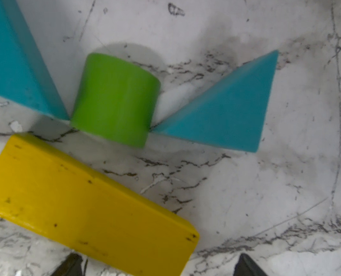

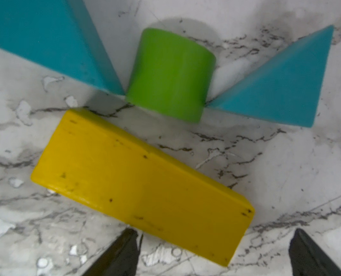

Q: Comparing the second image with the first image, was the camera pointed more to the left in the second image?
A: yes
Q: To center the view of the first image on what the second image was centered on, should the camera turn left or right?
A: left
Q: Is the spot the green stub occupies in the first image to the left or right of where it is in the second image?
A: left
